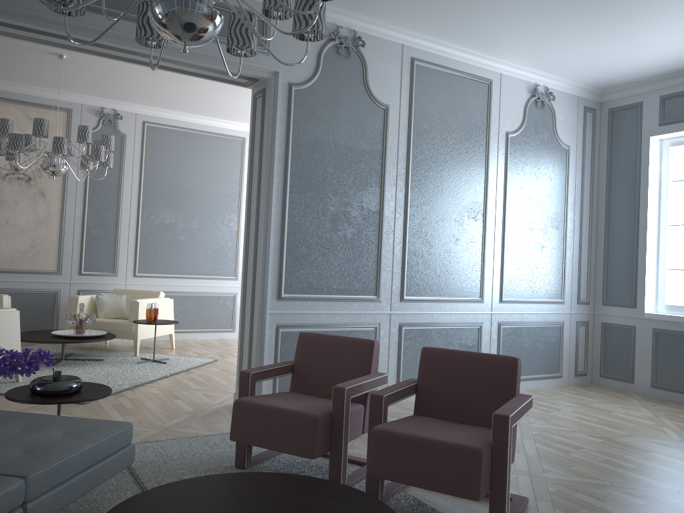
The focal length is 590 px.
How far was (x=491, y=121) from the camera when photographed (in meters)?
4.90

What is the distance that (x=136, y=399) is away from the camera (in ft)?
13.3

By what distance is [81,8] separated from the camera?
6.42ft

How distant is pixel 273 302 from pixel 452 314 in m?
1.55

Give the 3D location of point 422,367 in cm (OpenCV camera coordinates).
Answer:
(37, 56, 273)

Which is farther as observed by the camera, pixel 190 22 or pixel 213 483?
pixel 213 483

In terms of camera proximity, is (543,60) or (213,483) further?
(543,60)

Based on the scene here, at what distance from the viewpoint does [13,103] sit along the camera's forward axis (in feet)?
20.6

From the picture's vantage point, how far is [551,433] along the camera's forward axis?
3.72 metres

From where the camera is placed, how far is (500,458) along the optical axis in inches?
85.6

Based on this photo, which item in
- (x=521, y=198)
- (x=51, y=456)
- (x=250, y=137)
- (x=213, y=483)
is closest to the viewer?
(x=51, y=456)

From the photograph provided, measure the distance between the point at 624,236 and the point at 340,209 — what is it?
9.35 ft

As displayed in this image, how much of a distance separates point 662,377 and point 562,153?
6.87ft

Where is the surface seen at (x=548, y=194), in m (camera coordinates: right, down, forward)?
(1.83, -0.46, 5.25)

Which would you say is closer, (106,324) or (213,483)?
(213,483)

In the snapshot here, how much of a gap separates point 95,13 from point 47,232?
12.5ft

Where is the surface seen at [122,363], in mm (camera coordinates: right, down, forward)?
(-1990, 1060, 5370)

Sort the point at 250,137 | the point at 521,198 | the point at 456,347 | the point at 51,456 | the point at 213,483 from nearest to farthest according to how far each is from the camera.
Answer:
the point at 51,456, the point at 213,483, the point at 250,137, the point at 456,347, the point at 521,198

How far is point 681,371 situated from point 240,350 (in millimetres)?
3591

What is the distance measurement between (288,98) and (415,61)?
3.73ft

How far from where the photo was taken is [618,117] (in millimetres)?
5484

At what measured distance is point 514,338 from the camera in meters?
5.02

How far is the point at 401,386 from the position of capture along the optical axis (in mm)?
2612
